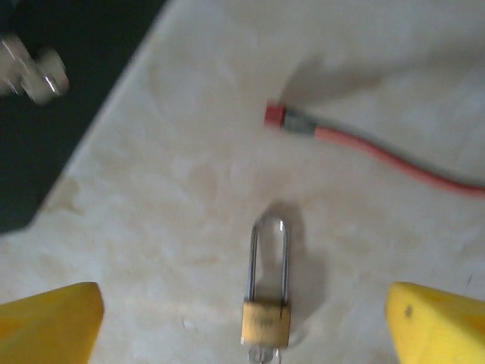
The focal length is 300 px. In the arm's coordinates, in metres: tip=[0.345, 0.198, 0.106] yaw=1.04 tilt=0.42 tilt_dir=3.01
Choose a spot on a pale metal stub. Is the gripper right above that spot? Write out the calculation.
Pale metal stub: at (262, 353)
Spot straight below the gripper: (271, 227)
Error right in the picture ≈ -0.006 m
Error up in the picture ≈ -0.086 m
Picture right, in the arm's axes = (cos(yaw), sin(yaw)) = (cos(1.04), sin(1.04)) = (0.506, 0.862)
Picture up, in the arm's axes = (-sin(yaw), cos(yaw)) = (-0.862, 0.506)
Move = error right × picture right + error up × picture up = -0.006 × (0.506, 0.862) + (-0.086) × (-0.862, 0.506) = (0.071, -0.049) m
New position = tip + move = (0.345, 0.198) + (0.071, -0.049) = (0.416, 0.149) m
Length of the move = √(0.071² + (-0.049)²) = 0.086 m
Lined up (within 0.02 m)? 0.086 ≥ 0.02, so no
